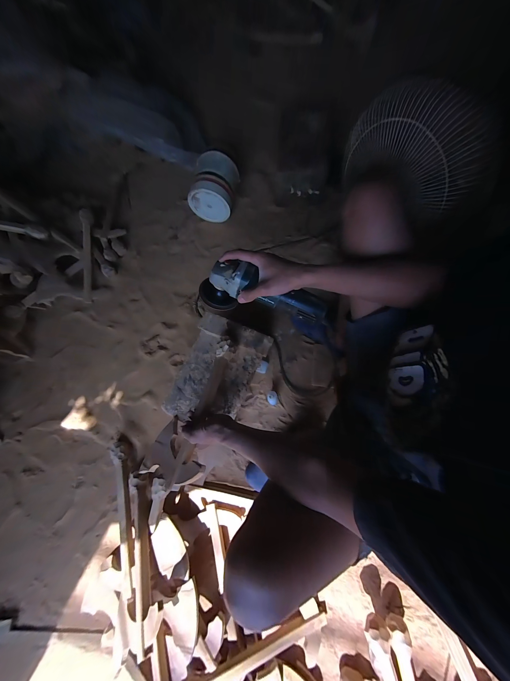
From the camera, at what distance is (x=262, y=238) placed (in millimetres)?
973

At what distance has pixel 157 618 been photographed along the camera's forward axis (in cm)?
46.5

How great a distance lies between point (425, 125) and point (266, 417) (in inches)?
30.75

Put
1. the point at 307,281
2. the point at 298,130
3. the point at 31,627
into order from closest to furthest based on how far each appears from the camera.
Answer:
the point at 307,281, the point at 31,627, the point at 298,130

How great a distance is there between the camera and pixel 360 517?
0.23 m

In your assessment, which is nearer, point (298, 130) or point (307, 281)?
point (307, 281)

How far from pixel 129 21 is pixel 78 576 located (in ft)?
6.90

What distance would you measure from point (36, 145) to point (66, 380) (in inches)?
38.76

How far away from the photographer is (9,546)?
0.67 meters

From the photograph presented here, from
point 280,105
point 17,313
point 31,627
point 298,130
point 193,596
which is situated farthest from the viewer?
point 280,105

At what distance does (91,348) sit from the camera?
2.853ft

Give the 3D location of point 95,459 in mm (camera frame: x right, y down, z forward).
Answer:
(-535, 399, 750)

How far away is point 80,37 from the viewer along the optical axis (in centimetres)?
83.7

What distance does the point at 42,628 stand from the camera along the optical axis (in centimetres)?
61.9

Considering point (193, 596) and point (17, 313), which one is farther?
point (17, 313)

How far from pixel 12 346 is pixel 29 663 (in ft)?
2.98

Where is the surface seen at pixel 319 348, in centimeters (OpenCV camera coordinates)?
(22.7, 2.8, 79.1)

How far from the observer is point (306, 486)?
0.31 m

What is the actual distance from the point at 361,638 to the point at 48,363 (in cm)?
130.6

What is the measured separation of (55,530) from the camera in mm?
682

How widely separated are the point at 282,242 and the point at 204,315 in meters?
0.51

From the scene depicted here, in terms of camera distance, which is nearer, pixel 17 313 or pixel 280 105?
pixel 17 313

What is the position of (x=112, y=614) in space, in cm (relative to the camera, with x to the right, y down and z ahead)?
(-37.8, 72.8, 59.3)
